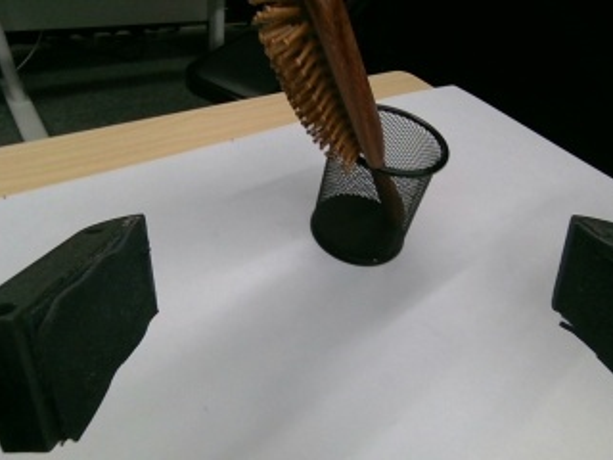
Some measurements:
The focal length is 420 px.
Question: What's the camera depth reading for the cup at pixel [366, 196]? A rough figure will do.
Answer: Somewhere near 11in.

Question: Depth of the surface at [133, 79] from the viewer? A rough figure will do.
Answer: About 69in.

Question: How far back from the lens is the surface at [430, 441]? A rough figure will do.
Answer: Approximately 10in.

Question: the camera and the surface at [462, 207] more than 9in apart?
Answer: Yes

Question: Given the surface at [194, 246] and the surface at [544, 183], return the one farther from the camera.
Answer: The surface at [544, 183] is further away.

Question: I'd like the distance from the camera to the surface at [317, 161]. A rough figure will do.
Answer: Its depth is about 17in.

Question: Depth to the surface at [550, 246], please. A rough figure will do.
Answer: Roughly 16in from the viewpoint.

